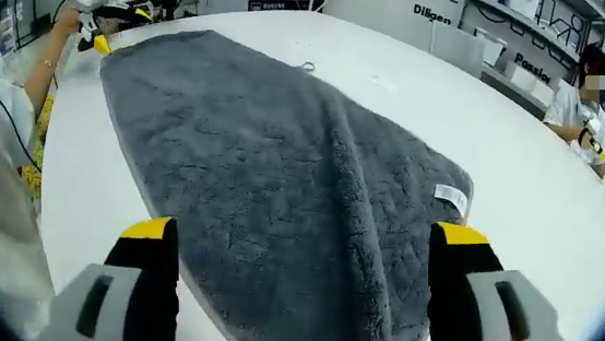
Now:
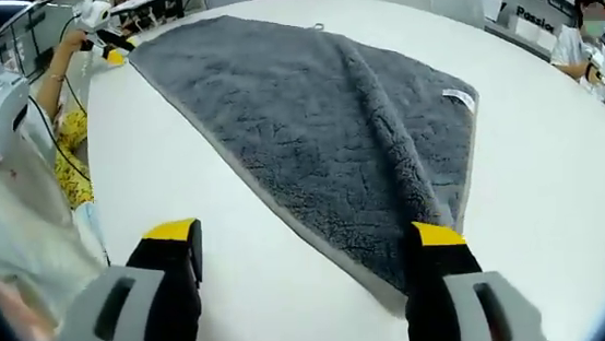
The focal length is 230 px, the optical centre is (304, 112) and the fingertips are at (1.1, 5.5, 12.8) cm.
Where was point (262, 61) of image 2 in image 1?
[233, 114]
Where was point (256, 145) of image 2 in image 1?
[200, 245]
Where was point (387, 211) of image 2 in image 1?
out of view
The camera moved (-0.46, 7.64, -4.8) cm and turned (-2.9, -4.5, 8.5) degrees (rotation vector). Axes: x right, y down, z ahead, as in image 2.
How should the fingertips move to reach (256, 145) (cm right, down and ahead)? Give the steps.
Match in image 1: (200, 245)
Lens distortion: too large to triangulate
Estimated depth ≈ 19.6 cm
Right of the camera = (x - centre x) * depth / focal length = (256 - 304) * 19.6 / 230 = -4.1 cm
Down from the camera = (y - centre y) * depth / focal length = (145 - 112) * 19.6 / 230 = 2.8 cm
Offset = (right, down, depth) - fingertips = (-4.1, 2.8, 19.6) - (1.1, 5.5, 12.8) = (-5.2, -2.7, 6.8) cm
Between the fingers? no
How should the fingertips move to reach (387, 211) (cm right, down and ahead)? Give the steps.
Match in image 1: out of view, so can't triangulate
Estimated depth ≈ 13.8 cm
Right of the camera ≈ 5.5 cm
Down from the camera ≈ 6.7 cm
Offset = (right, down, depth) - fingertips = (5.5, 6.7, 13.8) - (1.1, 5.5, 12.8) = (4.4, 1.2, 1.0) cm
Between the fingers? maybe
